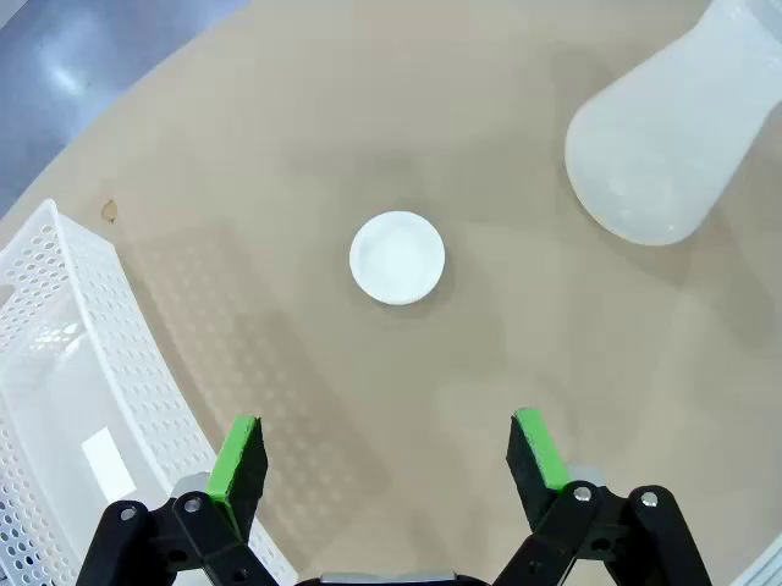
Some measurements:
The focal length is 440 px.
- Measured against the white round cap seen at column 397, row 250, does the white perforated basket seen at column 99, row 427 sit left or right in the frame?
= left
- Relative to the photo, should the white perforated basket seen at column 99, row 427 be pushed down or up so it arrives at the white round cap seen at column 397, row 250?
= up
- With the gripper camera view in mind, would the white round cap seen at column 397, row 250 be narrower than 7.1 cm?
= yes
- left or right: which way does the frosted white conical flask go to reach the white round cap seen at column 397, row 250?
= left
